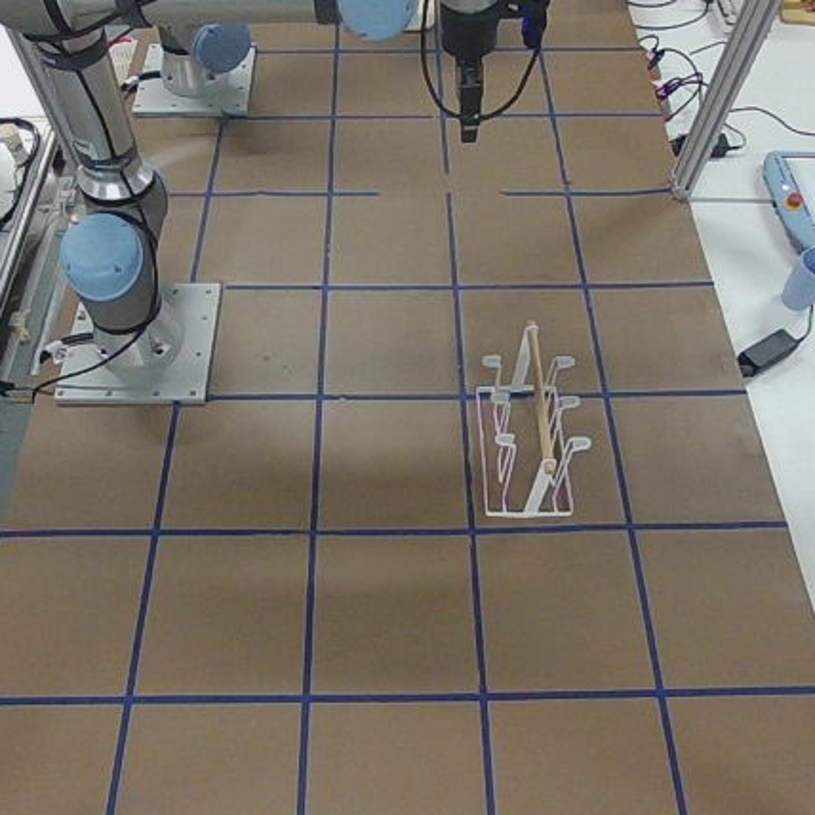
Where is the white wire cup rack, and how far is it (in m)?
(530, 461), 1.118 m
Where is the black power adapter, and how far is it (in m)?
(751, 358), 1.274 m
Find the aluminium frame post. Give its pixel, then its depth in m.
(753, 27), 1.110 m
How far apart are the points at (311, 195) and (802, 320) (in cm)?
99.4
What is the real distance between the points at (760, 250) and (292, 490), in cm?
108.6
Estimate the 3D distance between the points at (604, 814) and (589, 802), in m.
0.021
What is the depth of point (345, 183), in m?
1.435
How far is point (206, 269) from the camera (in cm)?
132.1
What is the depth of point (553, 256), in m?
1.330
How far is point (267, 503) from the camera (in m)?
1.087
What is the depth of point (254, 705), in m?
0.939
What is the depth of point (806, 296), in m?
1.324
